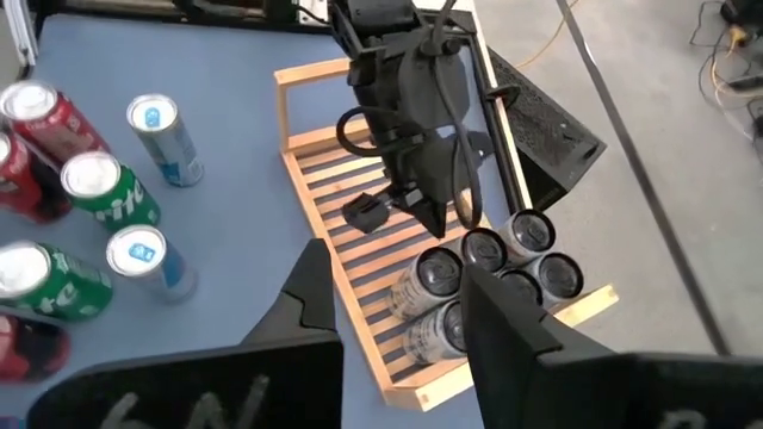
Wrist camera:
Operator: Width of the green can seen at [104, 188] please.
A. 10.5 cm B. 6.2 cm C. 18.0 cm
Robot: B.
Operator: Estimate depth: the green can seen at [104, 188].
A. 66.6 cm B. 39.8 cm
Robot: B.
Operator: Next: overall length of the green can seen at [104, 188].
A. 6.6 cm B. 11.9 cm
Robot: B.
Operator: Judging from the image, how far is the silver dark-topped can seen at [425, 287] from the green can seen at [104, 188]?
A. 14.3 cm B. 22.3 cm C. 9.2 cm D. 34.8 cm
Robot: D.
